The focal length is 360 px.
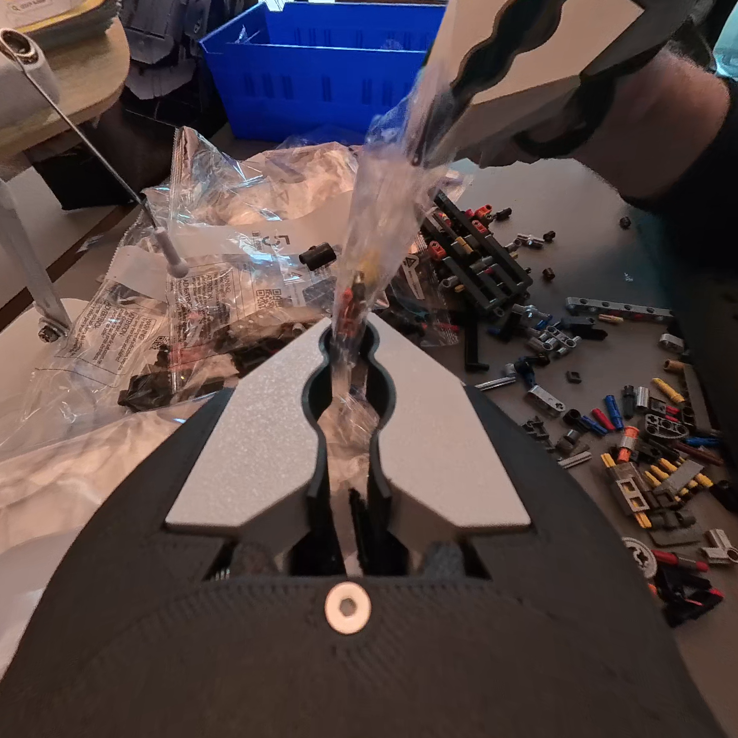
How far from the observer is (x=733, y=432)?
225 millimetres

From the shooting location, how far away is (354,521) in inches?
7.78

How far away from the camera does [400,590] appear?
52mm

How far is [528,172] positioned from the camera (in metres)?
0.426

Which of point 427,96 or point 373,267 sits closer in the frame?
point 373,267

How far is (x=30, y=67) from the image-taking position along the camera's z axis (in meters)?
0.120

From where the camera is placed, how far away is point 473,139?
0.456 ft

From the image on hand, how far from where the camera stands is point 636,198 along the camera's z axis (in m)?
0.289

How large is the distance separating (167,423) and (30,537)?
8.4 cm

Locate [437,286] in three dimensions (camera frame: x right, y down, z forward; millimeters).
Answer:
(52, -64, 283)

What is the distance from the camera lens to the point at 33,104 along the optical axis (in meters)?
0.129

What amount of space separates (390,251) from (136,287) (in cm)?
24.5

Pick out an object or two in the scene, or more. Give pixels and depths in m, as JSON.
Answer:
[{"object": "counter", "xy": [736, 645], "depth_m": 0.179}, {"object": "blue bin", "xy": [321, 70], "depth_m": 0.383}]

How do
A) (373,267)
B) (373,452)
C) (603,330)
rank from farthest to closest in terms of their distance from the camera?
(603,330), (373,267), (373,452)

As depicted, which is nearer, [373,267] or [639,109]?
[373,267]

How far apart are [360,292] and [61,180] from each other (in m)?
0.417

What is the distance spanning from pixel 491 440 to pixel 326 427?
6.01 inches

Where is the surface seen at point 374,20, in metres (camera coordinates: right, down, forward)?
(0.006, -0.485, 0.490)
